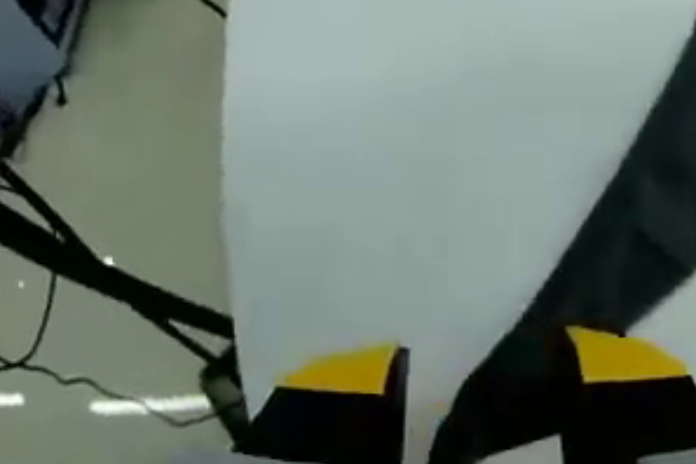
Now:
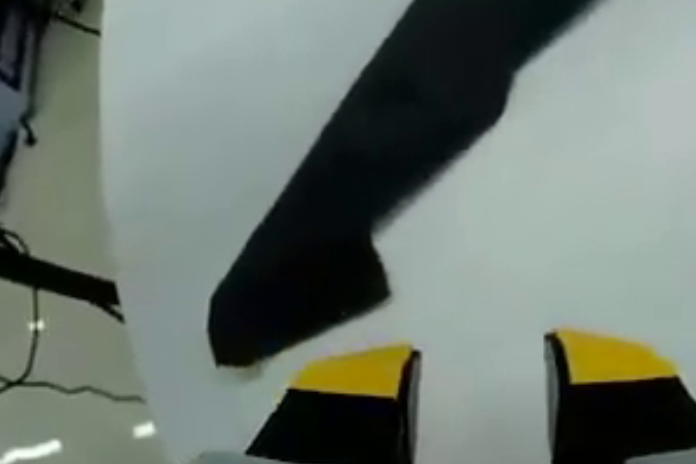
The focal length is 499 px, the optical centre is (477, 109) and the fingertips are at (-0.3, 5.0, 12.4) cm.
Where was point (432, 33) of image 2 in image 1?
[693, 113]
